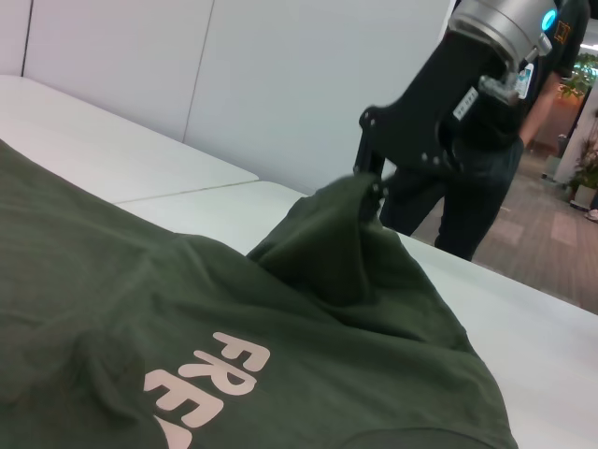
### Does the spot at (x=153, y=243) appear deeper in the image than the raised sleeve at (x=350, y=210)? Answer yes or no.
Yes.

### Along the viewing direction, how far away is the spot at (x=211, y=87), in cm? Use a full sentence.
The z-distance from the camera to the spot at (x=211, y=87) is 101.3 cm.

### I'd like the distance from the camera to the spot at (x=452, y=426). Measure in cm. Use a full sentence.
The distance between the lens and the spot at (x=452, y=426) is 40.3 cm.

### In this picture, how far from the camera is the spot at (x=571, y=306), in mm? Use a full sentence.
The camera is separated from the spot at (x=571, y=306) by 772 mm.

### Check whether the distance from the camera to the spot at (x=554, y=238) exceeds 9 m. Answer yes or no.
No.

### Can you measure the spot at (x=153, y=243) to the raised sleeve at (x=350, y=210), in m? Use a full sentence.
distance from the spot at (x=153, y=243) to the raised sleeve at (x=350, y=210) is roughly 0.204 m

